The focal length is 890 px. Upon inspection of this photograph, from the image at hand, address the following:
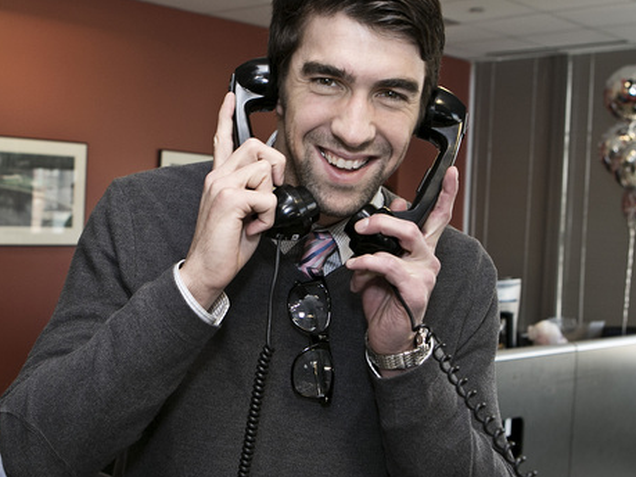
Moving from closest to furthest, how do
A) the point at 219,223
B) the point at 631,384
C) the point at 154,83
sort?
1. the point at 219,223
2. the point at 631,384
3. the point at 154,83

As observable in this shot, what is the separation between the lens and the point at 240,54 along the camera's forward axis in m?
6.74

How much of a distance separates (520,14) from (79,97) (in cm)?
300

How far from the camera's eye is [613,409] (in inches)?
200

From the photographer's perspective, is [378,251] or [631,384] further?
[631,384]

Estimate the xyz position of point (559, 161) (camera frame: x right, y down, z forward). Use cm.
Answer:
(207, -66, 759)

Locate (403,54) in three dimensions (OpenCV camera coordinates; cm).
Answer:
(10, -22, 108)

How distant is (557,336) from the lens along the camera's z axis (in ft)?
16.0

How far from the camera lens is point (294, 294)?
109cm

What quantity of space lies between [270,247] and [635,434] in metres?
4.79

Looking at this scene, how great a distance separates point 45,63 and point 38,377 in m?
5.07

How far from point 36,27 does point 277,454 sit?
5.14 m

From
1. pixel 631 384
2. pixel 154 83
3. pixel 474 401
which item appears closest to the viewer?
pixel 474 401

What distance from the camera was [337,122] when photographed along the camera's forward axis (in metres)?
1.05

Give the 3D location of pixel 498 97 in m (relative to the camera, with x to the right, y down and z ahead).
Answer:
(1.64, -1.28, 8.12)

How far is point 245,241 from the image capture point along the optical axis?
37.6 inches

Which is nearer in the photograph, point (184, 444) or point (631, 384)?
point (184, 444)

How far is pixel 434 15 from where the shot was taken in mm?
1115

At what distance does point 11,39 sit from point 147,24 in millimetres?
982

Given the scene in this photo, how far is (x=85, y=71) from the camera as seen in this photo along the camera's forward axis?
586 centimetres

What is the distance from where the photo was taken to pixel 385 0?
105 cm

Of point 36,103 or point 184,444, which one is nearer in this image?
point 184,444

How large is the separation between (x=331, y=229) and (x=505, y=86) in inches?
285
